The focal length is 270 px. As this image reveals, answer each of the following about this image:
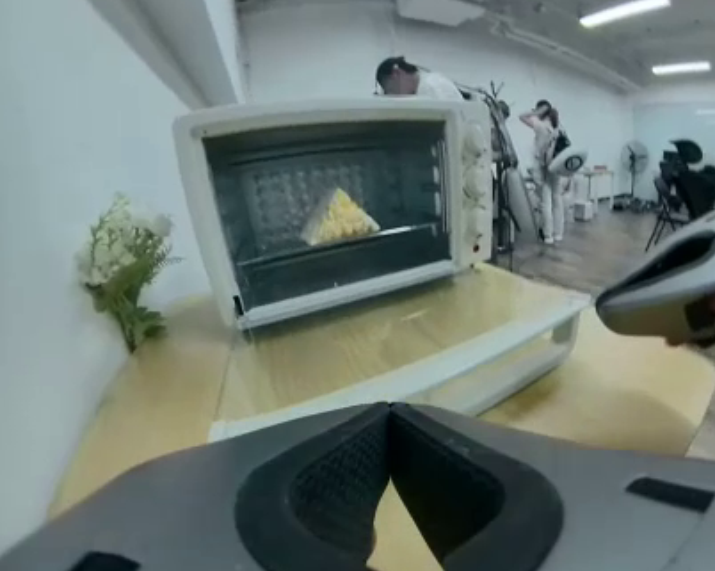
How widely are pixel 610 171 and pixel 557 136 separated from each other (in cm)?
309.9

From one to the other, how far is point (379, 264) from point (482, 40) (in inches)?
174.49

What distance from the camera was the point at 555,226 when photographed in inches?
102.24

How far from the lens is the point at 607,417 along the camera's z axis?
0.482 feet

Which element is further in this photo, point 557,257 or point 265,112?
point 557,257

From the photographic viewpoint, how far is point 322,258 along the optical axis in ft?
1.241

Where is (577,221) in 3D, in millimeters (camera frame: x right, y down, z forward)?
(3272, -949, 3193)

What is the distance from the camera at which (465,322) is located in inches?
12.02

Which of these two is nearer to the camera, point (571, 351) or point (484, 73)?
point (571, 351)

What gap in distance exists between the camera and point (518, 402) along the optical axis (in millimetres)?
187

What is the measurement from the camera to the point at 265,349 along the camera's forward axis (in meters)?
0.313

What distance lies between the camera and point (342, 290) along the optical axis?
1.201ft

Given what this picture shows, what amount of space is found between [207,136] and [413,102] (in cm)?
25.0

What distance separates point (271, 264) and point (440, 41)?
4.030m

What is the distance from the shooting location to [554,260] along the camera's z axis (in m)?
2.140

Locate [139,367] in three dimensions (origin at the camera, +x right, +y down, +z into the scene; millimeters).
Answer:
(-295, 111, 306)

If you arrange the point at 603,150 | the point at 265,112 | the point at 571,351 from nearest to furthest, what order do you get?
the point at 571,351 < the point at 265,112 < the point at 603,150

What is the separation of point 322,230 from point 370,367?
0.625 feet

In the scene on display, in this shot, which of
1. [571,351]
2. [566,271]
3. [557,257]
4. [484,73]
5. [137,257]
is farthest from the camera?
[484,73]

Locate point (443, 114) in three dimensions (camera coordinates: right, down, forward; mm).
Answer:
(115, -235, 316)

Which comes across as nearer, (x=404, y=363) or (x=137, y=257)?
(x=404, y=363)

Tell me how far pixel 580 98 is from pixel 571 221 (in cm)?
254.6

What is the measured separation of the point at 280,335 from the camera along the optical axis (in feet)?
1.105
